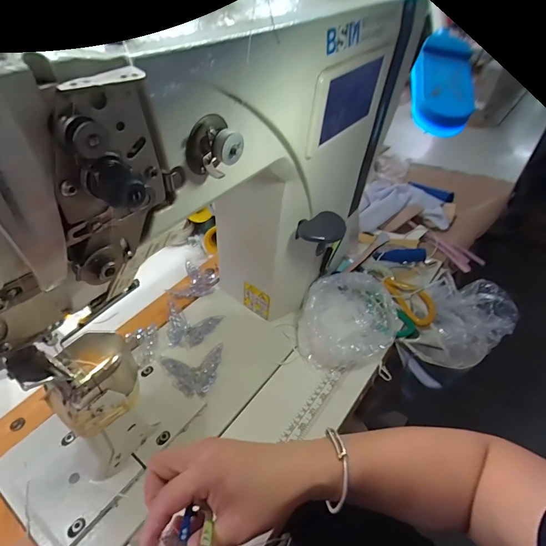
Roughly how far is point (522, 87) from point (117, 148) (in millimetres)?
1509

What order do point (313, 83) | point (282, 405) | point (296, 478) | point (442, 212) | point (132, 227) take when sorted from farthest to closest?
point (442, 212)
point (282, 405)
point (313, 83)
point (296, 478)
point (132, 227)

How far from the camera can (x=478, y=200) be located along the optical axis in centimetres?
72.7

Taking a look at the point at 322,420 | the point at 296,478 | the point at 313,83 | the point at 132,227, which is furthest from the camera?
the point at 322,420

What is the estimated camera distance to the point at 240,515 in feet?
0.82

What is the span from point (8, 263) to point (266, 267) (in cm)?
33.8

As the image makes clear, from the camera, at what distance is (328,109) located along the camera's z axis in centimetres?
33.3

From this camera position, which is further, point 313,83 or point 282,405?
point 282,405

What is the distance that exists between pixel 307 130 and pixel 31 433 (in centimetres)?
46.6

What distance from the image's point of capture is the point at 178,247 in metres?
0.73

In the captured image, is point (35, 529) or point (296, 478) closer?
point (296, 478)

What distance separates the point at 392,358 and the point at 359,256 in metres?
0.19

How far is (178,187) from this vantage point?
242 millimetres

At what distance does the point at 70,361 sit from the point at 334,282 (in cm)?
34.4

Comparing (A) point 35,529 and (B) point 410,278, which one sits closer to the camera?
(A) point 35,529

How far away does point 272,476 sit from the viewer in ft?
0.86

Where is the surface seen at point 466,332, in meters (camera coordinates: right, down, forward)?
(0.310, 0.095, 0.574)

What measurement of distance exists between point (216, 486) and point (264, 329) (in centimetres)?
31.0

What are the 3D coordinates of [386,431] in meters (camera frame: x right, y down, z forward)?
(0.104, 0.146, 0.329)

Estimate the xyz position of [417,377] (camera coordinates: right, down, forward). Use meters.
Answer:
(0.239, 0.172, 0.592)

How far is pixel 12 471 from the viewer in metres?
0.40

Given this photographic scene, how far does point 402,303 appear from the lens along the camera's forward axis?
575 millimetres

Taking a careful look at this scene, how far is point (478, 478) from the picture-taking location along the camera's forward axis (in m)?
0.31
